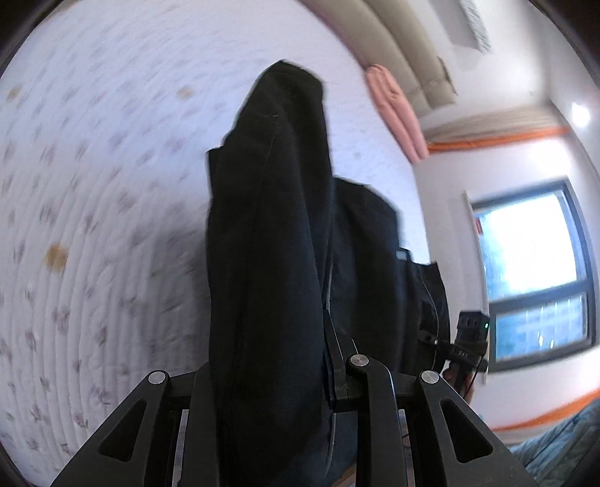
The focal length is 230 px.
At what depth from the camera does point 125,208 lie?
5.69 inches

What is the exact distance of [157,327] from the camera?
151 millimetres

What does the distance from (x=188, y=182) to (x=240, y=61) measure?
0.255 metres

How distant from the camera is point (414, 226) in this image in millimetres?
958

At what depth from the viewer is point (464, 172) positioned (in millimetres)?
1656

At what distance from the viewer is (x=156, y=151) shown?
16.5cm

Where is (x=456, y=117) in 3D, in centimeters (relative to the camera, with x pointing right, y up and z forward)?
(165.1, 141.6, 160.8)

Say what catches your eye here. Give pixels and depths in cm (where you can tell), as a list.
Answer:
- bright window (532, 270)
- black garment (270, 243)
- pink rolled cloth (397, 112): 109.6 cm
- quilted bed cover (93, 224)

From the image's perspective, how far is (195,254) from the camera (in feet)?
0.608

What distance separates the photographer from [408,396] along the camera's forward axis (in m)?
0.058

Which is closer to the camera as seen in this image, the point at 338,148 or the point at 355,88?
the point at 338,148

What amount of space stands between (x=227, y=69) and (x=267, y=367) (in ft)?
1.172

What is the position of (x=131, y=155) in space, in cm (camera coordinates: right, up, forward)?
(-13.8, 8.5, 14.7)

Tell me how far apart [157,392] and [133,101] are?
234mm

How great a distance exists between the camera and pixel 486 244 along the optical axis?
1522 mm

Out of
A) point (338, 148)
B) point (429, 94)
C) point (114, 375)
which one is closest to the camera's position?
point (114, 375)

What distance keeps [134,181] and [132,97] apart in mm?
93

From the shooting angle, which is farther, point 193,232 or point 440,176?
point 440,176
